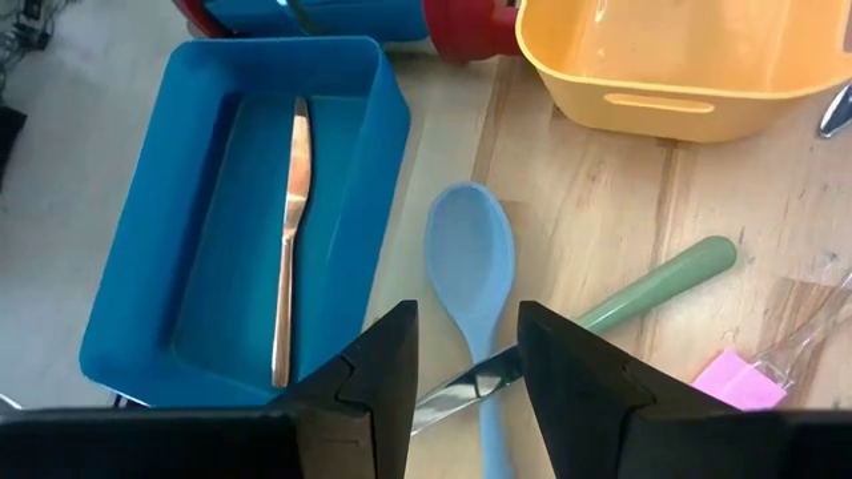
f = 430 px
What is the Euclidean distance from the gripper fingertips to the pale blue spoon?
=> 16.3 centimeters
